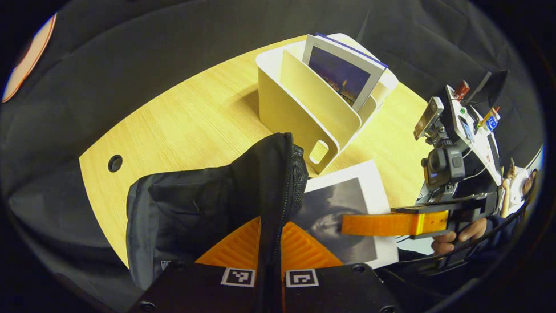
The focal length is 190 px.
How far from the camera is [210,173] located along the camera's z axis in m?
0.332

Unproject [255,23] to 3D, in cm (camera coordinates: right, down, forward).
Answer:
(-6.4, -49.0, 43.7)

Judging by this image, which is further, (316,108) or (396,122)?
(396,122)

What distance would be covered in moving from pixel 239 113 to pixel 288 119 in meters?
0.174

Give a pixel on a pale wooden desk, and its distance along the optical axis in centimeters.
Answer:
(189, 123), 44.0 centimeters

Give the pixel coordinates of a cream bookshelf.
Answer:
(303, 106)

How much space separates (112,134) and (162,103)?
8.33 inches

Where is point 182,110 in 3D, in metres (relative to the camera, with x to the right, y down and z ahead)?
(-0.272, -0.147, 0.456)

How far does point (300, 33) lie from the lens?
616 mm

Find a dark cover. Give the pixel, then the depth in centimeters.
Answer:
(340, 74), 31.0 centimeters

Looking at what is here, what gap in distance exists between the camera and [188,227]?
0.923 ft

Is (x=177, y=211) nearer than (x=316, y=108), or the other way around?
(x=177, y=211)

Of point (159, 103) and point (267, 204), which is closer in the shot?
point (267, 204)

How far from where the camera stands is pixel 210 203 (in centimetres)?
30.7

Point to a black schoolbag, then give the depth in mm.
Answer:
[201, 208], 301 mm

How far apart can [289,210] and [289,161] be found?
41 mm

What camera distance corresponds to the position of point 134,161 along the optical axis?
14.86 inches

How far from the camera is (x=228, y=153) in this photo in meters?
0.411

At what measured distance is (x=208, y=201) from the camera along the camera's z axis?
0.308 meters

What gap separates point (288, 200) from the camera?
4.89 inches

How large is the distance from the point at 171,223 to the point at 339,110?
40.7 cm
